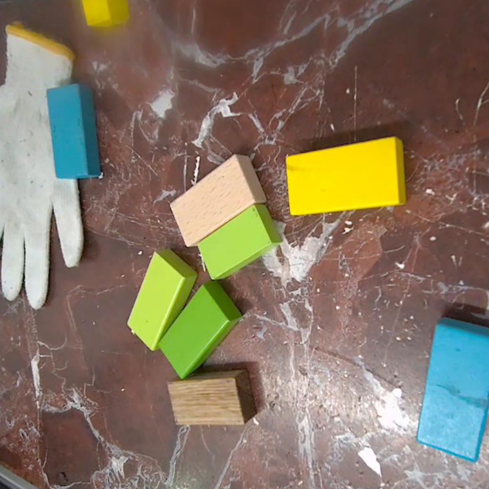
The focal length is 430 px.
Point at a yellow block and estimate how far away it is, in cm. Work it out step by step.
Position in the image: (350, 176)
Endpoints: (287, 183), (403, 169)
Size in pixels = √((403 − 287)² + (183 − 169)²) = 117 px
Physical size ≈ 6.2 cm
Depth = focal length × physical size / size in pixels = 430 × 6.2 / 117 = 22.8 cm
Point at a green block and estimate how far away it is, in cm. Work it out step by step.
Position in the image: (211, 316)
Endpoints: (180, 313), (217, 345)
Size in pixels = √((217 − 180)² + (345 − 313)²) = 49 px
Physical size ≈ 3.2 cm
Depth = focal length × physical size / size in pixels = 430 × 3.2 / 49 = 28.1 cm
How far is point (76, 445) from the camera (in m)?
0.379
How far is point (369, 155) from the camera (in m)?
0.210
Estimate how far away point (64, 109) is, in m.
0.307
